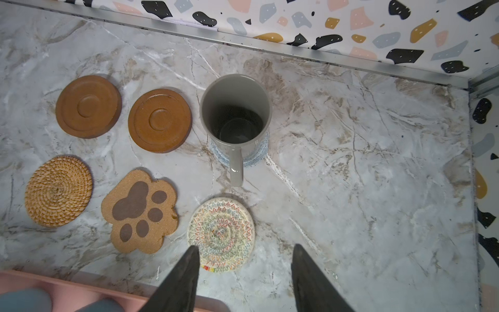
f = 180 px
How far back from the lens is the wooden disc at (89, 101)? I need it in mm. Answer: 314 millimeters
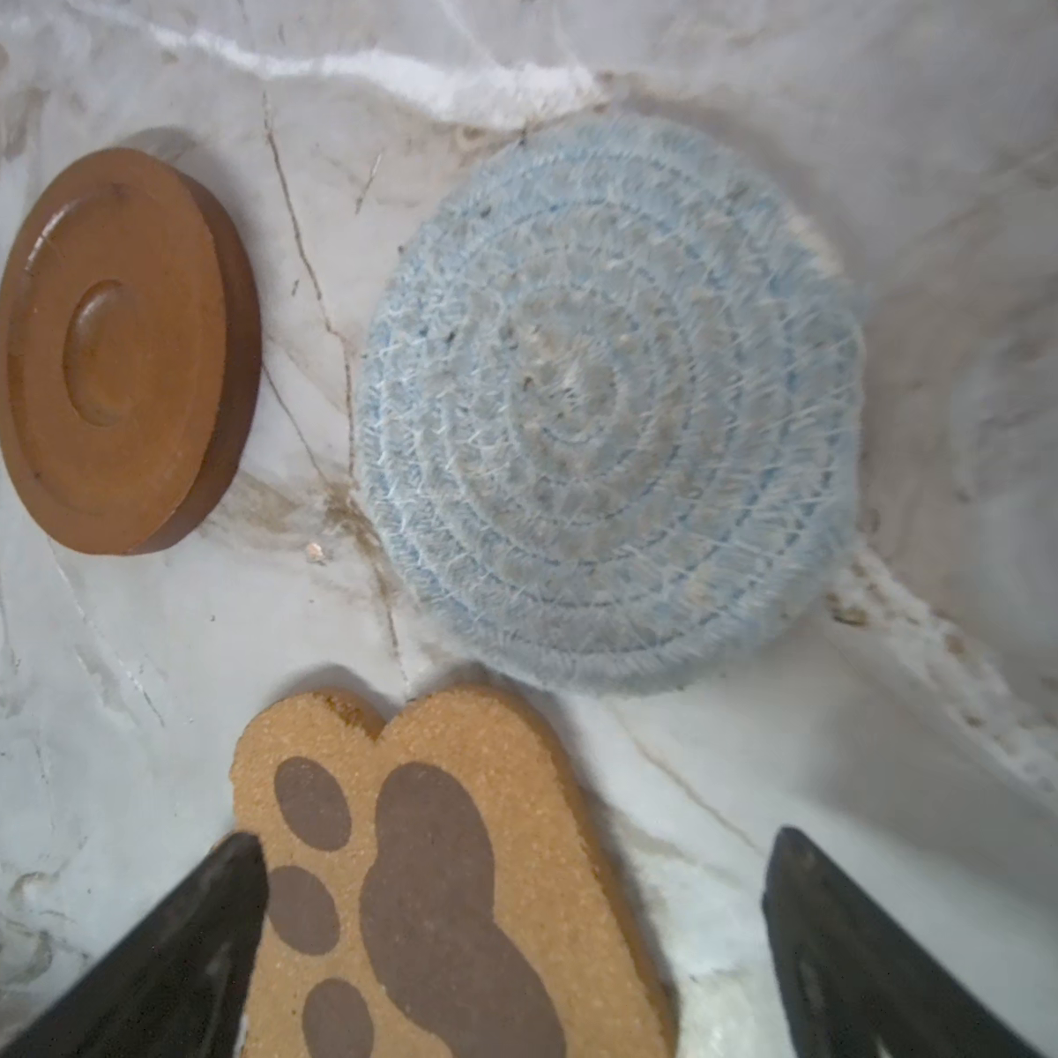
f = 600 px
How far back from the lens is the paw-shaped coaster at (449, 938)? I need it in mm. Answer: 131 millimeters
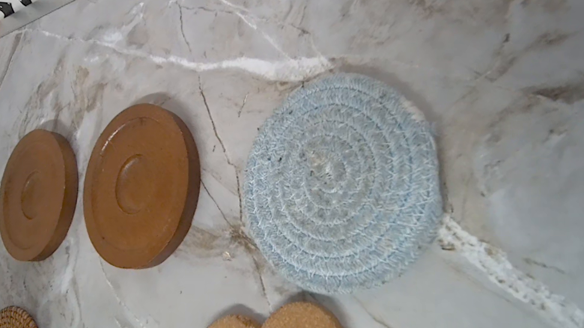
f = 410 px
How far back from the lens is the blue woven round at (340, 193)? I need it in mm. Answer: 201 millimeters
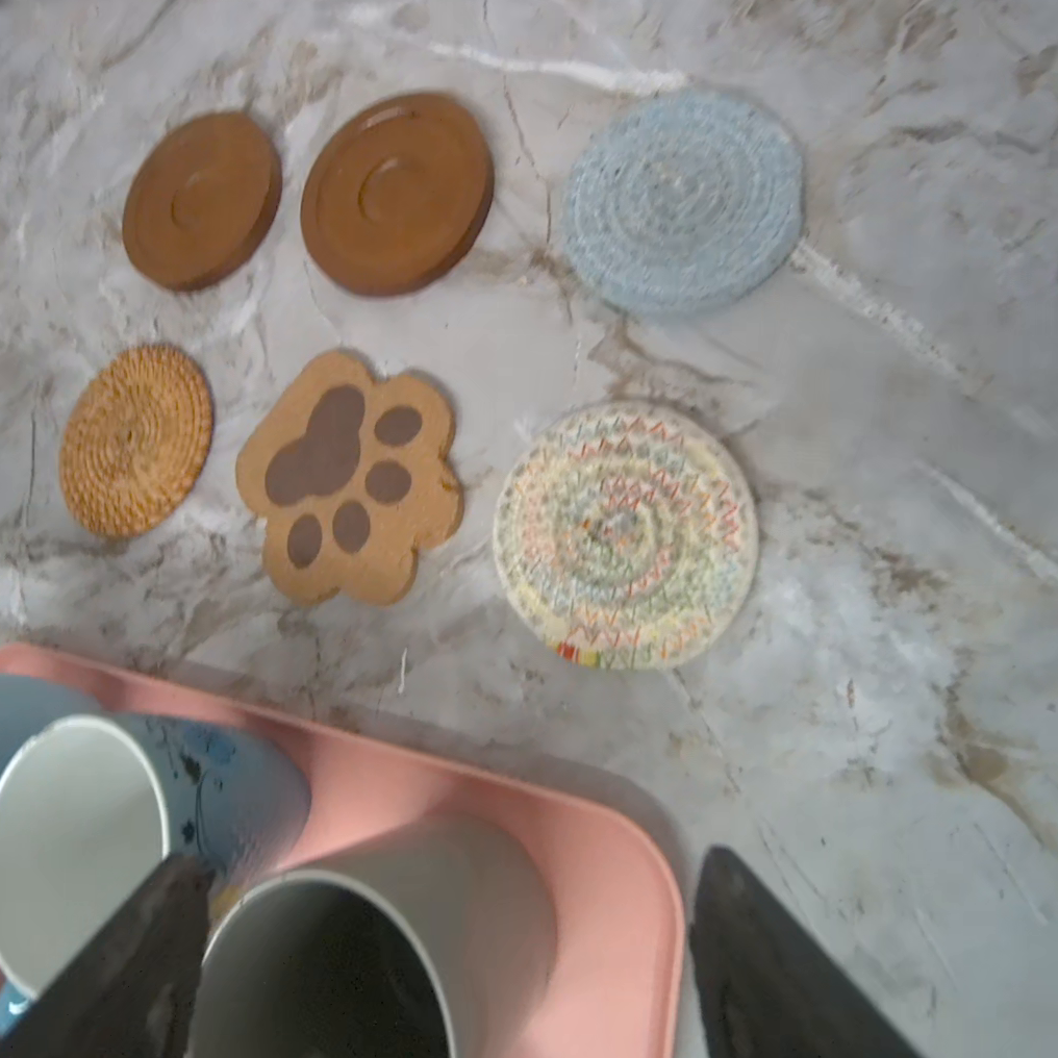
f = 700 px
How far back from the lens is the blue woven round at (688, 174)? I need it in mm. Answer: 315 millimeters
